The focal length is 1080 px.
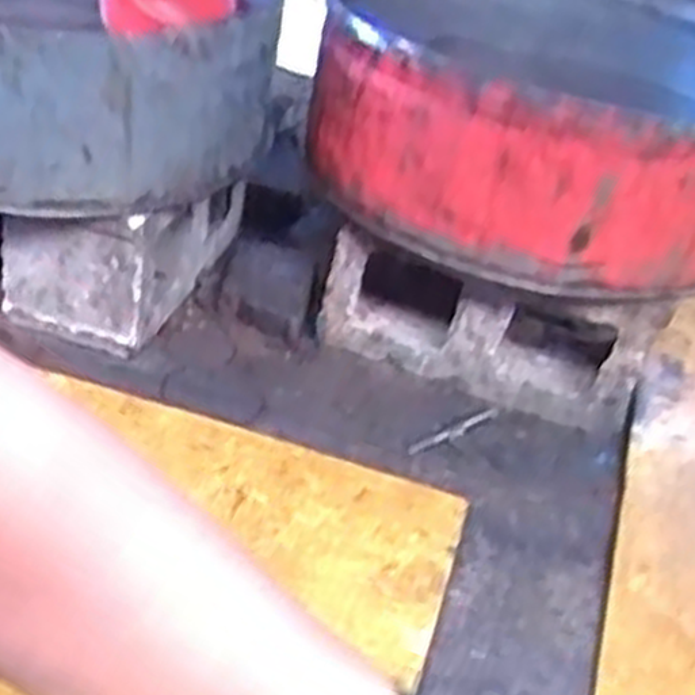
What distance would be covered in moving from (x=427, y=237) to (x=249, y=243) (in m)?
0.435

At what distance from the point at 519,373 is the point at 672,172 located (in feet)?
0.996

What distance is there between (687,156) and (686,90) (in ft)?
1.470

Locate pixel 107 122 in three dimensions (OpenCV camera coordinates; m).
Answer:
(-0.250, -0.231, 1.143)

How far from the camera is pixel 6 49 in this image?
3.607ft

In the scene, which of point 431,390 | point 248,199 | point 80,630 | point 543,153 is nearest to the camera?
point 80,630

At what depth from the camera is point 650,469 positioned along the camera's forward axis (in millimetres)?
1280

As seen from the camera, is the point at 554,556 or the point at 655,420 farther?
the point at 655,420

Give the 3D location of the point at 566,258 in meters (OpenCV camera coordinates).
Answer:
(0.218, -0.086, 1.180)

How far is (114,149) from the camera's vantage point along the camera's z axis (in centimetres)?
116.6

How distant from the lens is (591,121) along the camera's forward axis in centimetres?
109.0

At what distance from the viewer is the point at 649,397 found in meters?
1.375

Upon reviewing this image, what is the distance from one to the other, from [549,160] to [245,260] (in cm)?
53.1

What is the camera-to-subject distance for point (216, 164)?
4.167ft

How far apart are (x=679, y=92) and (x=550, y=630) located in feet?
2.679

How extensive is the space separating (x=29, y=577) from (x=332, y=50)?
1.079m

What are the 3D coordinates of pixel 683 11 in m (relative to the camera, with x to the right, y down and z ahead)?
(0.403, -0.404, 1.494)

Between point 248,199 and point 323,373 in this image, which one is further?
point 248,199

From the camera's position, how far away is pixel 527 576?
106.5 cm

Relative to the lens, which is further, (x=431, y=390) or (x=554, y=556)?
(x=431, y=390)

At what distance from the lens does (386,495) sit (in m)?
1.170

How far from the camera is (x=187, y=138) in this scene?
129.0 cm

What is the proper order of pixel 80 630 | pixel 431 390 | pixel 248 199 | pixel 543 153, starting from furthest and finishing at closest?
pixel 248 199 > pixel 431 390 > pixel 543 153 > pixel 80 630
